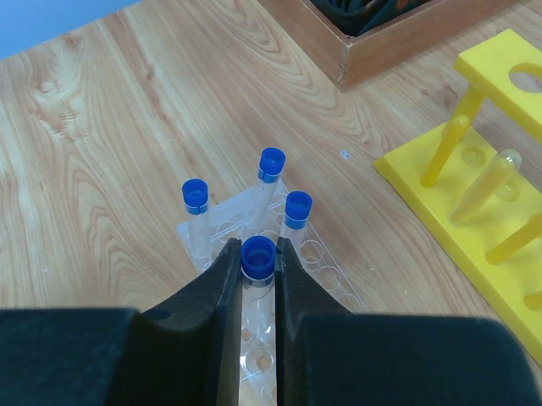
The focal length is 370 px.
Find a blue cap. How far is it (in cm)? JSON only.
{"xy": [196, 196], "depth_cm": 18.0}
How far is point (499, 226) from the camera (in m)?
0.237
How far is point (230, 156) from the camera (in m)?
0.294
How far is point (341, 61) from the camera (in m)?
0.290
